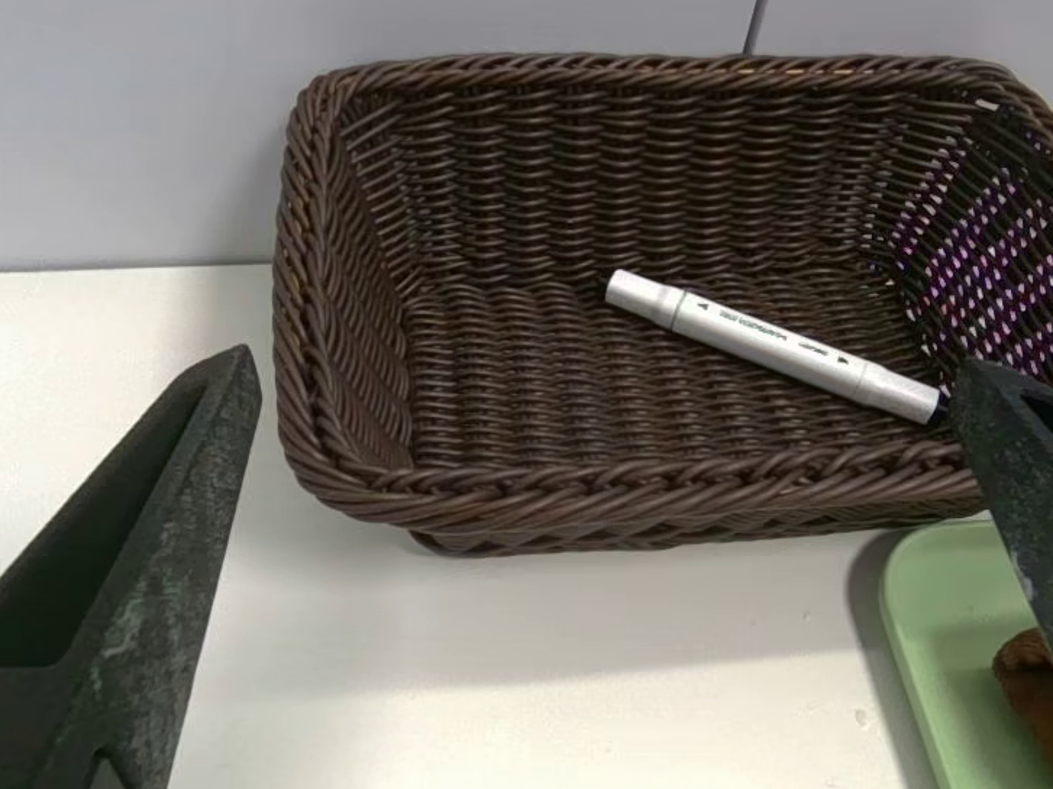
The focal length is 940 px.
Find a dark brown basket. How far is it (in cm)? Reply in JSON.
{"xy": [869, 197], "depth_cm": 41.5}
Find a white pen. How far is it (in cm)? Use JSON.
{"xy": [677, 309], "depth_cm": 39.4}
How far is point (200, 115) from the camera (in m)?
0.37
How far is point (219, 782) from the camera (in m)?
0.30
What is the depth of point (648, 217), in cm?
40.8
